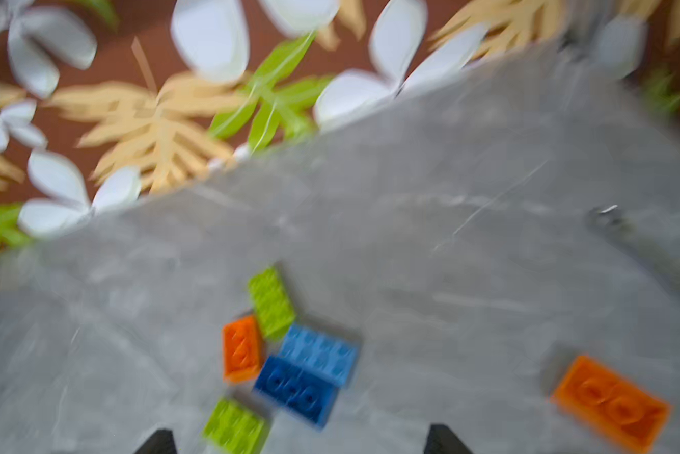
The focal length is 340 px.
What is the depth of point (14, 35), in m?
0.366
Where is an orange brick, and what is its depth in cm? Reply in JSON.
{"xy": [626, 414], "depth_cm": 21.1}
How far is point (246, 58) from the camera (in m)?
0.418
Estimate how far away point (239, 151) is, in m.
0.516
